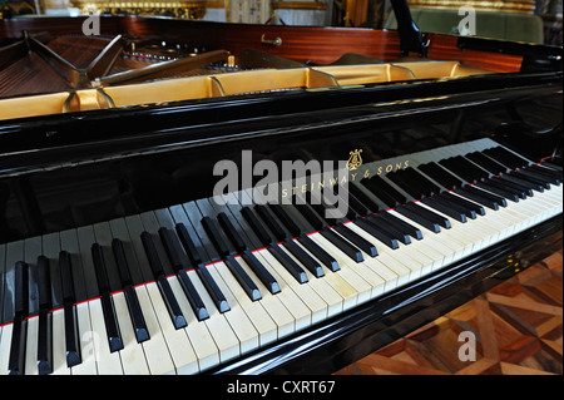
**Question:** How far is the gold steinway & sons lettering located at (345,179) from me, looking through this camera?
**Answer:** 79.0 centimetres

